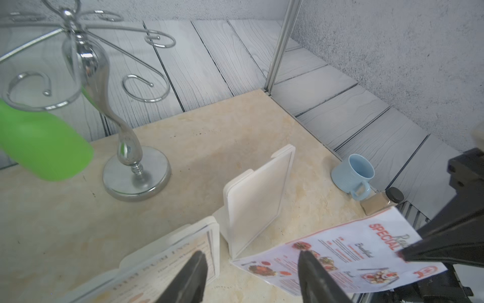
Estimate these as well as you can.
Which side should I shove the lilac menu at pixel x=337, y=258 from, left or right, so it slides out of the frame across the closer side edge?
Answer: left
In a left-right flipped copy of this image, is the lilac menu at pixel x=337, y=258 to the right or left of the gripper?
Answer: left
